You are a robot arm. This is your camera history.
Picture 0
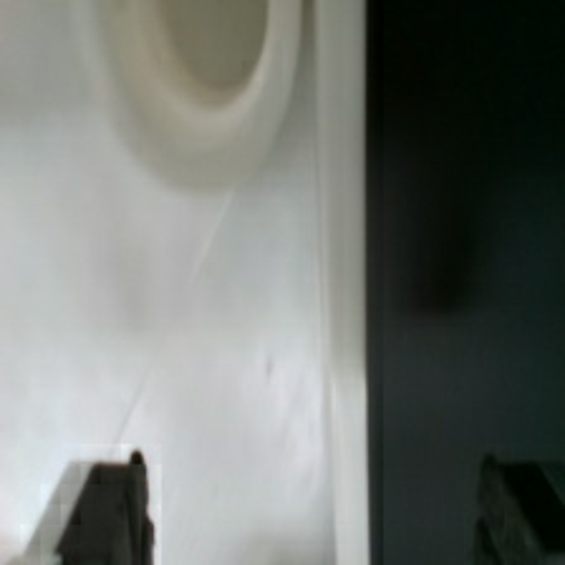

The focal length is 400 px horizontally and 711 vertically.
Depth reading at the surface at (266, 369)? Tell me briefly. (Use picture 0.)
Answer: I'd estimate 10.7 cm.
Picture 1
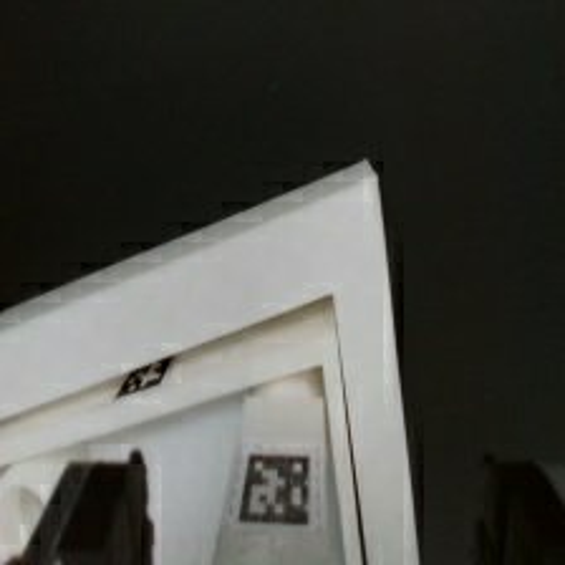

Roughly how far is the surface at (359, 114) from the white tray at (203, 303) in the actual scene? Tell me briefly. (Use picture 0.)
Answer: Around 4.7 cm.
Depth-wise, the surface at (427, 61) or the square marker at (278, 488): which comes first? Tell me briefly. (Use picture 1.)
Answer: It's the square marker at (278, 488).
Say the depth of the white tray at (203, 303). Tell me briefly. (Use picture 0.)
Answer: The depth is 10.3 cm.
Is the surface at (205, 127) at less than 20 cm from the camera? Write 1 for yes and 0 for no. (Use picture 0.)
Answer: 1
